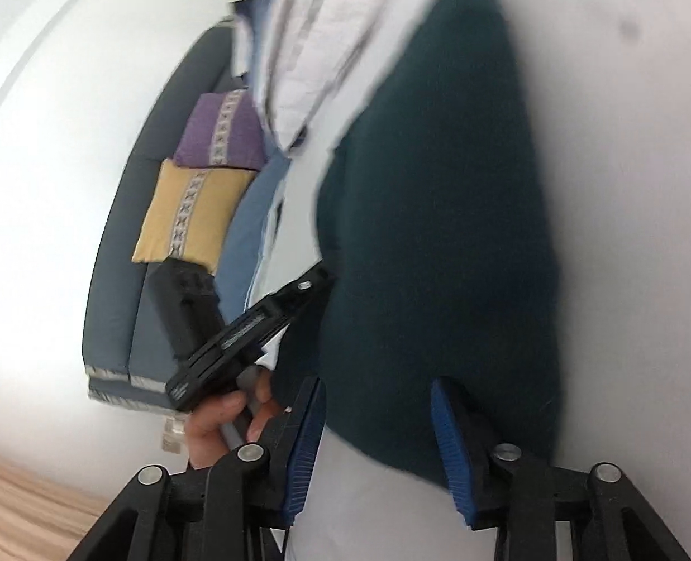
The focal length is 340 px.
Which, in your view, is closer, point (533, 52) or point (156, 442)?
point (533, 52)

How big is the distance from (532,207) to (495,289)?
0.114 feet

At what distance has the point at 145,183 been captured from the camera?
125.0 centimetres

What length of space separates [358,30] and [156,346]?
4.199 feet

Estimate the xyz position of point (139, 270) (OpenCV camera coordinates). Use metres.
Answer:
(-0.829, -0.051, 1.224)

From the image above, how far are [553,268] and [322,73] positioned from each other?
55.5cm

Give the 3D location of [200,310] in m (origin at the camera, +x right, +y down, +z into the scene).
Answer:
(-0.124, 0.024, 0.278)

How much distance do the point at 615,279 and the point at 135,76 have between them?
2.197 m

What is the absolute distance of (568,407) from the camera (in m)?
0.084

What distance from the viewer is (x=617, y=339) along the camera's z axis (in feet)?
0.243

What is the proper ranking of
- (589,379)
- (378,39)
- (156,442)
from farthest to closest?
(156,442)
(378,39)
(589,379)

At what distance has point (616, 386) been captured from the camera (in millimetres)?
70

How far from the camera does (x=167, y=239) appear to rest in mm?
1150

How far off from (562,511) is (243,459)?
7.8 centimetres

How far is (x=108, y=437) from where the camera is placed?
52.74 inches

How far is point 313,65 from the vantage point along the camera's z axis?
1.691ft

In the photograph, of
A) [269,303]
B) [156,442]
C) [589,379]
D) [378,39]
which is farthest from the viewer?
[156,442]

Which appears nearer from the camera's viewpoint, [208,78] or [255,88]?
[255,88]

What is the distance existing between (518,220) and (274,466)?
11.4 centimetres

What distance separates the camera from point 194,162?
1.176 metres

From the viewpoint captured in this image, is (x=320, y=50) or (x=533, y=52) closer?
(x=533, y=52)

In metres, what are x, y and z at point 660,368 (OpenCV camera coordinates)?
(0.079, 0.021, 0.059)

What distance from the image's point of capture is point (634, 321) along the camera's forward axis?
0.070 metres
